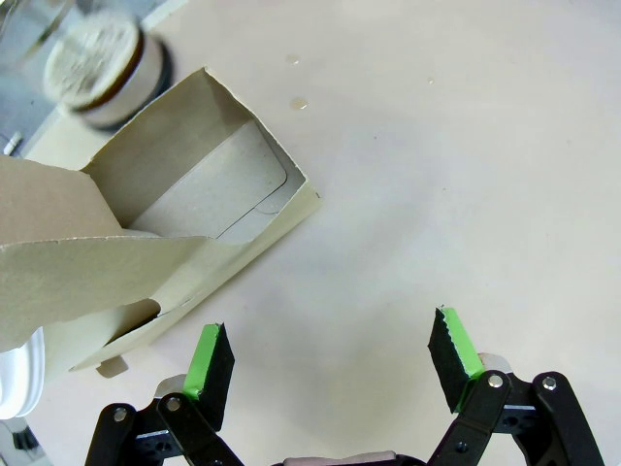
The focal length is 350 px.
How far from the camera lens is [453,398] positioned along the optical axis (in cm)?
10.2

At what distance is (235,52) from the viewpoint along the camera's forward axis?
258 mm

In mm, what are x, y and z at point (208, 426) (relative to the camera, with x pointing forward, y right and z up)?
(80, -26, -49)

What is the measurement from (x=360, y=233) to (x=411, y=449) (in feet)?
0.55

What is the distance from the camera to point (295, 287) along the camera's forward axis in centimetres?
24.1

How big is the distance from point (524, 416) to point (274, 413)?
0.20m

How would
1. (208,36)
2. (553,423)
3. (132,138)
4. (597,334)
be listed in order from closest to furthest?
(553,423)
(132,138)
(597,334)
(208,36)

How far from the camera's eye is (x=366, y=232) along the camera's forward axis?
9.30 inches

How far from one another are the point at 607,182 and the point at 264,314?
0.959ft

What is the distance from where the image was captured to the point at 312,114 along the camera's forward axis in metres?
0.25

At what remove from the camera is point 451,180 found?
229mm

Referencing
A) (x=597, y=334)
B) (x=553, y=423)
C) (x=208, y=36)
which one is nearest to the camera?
(x=553, y=423)

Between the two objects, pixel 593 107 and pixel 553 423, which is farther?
pixel 593 107

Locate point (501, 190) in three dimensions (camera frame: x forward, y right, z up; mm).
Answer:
(224, 135, 34)

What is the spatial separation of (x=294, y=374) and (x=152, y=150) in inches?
7.05

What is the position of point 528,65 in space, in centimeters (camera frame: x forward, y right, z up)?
(22.3, 17.7, 14.0)

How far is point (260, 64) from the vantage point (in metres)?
0.25

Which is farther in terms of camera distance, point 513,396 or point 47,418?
point 47,418

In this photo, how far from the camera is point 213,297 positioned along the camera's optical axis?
250 mm

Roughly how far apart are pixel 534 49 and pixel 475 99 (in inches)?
3.34

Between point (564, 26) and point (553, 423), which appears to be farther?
point (564, 26)

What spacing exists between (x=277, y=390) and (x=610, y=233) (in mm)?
289

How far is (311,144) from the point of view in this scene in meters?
0.24
